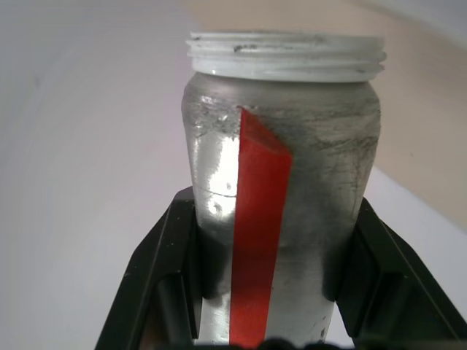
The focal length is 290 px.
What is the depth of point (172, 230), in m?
0.068
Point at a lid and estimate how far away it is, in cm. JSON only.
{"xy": [282, 56], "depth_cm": 5.3}
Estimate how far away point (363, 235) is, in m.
0.068
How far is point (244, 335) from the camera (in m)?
0.075
